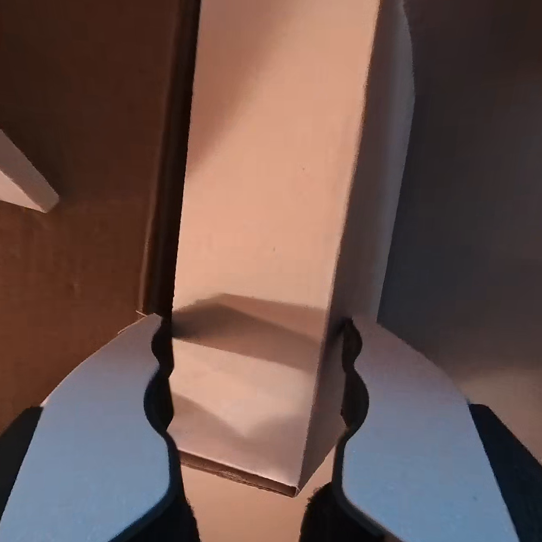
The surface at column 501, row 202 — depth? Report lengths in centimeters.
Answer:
20.3 centimeters
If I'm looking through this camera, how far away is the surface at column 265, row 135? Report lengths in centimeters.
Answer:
12.8 centimeters
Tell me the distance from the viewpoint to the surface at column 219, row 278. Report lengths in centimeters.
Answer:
13.2 centimeters
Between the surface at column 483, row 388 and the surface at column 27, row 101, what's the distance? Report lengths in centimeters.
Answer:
20.4 centimeters
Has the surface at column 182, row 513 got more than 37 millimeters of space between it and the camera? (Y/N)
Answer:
Y
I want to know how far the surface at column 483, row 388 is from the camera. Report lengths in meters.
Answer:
0.199 meters
